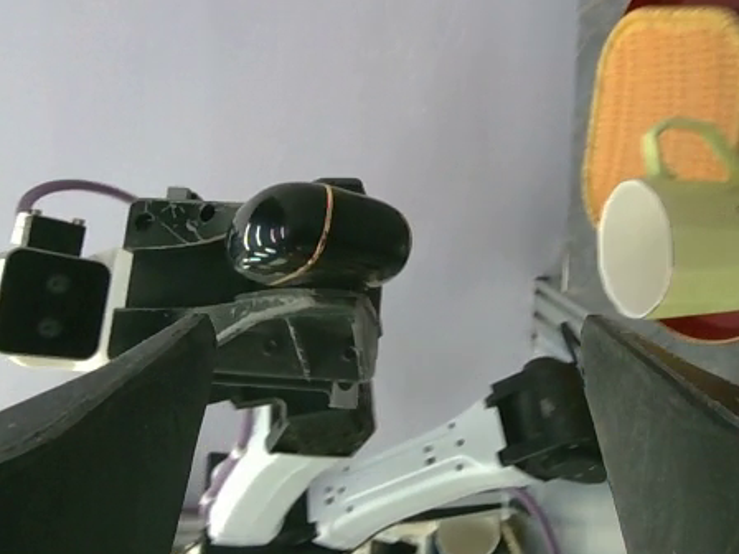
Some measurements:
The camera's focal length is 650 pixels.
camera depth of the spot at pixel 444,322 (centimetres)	81.7
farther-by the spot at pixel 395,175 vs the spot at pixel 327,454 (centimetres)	35.6
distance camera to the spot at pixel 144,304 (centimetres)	25.2
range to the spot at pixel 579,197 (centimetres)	68.9
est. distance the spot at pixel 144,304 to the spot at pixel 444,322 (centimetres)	59.6
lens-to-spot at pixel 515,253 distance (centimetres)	80.9
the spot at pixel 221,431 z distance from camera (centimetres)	73.7
